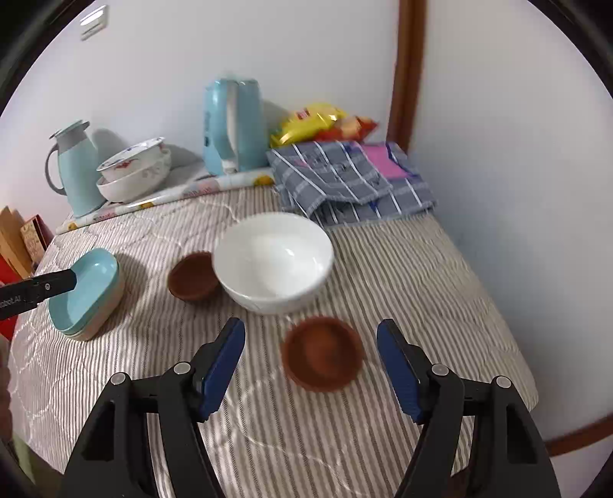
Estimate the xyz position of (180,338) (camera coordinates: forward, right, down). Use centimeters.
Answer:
(22.4, -14.6, 8.6)

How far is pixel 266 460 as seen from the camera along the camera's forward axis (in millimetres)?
150

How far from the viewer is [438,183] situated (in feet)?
1.641

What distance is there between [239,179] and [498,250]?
0.519 metres

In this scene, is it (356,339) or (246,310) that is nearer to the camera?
(356,339)

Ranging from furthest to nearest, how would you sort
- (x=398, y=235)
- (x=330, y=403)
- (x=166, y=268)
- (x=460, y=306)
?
(x=398, y=235)
(x=166, y=268)
(x=460, y=306)
(x=330, y=403)

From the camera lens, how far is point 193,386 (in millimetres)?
66

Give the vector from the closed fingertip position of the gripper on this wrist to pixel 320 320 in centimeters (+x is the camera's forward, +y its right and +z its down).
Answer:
(8.7, 0.7, 1.9)

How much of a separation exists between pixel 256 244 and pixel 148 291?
0.555ft

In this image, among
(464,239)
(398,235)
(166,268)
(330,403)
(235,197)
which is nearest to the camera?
(330,403)

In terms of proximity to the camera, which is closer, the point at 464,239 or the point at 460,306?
the point at 460,306

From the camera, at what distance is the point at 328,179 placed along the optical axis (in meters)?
0.373

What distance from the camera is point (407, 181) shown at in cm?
38.7

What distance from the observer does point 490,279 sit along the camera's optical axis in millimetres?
382

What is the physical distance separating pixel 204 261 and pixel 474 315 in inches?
14.04

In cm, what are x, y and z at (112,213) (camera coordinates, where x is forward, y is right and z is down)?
(36.5, -42.9, -10.2)

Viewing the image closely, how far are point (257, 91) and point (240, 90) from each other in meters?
0.048

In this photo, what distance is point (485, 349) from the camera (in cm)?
22.0

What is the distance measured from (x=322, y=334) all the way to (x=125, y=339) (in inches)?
9.38

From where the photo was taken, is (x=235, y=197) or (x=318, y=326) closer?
(x=318, y=326)

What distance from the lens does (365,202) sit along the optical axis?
0.377 meters

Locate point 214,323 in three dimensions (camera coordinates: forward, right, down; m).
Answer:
(0.240, -0.107, 0.068)

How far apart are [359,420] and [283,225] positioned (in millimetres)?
226

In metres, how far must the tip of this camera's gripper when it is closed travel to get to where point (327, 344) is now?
0.098

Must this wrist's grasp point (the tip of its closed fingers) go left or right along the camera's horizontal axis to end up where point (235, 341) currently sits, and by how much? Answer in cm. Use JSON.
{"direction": "left", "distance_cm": 3.5}

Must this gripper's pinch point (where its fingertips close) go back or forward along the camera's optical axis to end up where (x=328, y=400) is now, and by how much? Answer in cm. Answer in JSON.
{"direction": "forward", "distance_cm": 6.3}

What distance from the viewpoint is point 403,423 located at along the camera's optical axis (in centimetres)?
17.4
